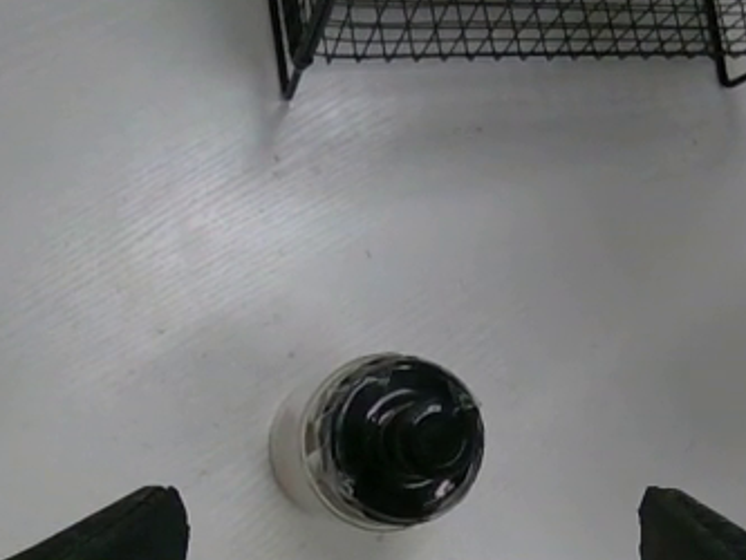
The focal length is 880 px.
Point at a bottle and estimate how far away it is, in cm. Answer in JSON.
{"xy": [377, 446], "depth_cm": 27.8}
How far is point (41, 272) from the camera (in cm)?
35.7
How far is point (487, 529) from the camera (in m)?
0.409
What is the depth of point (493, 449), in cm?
41.3
